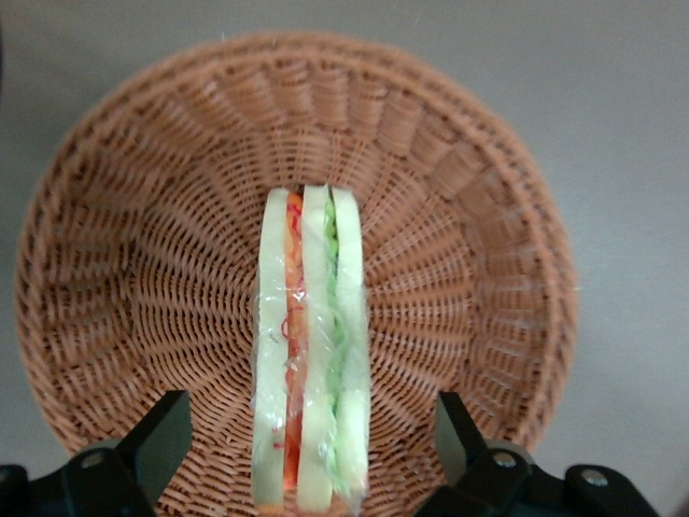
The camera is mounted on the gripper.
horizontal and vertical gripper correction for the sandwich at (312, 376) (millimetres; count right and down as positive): [-2, -6]
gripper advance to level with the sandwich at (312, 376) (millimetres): 7
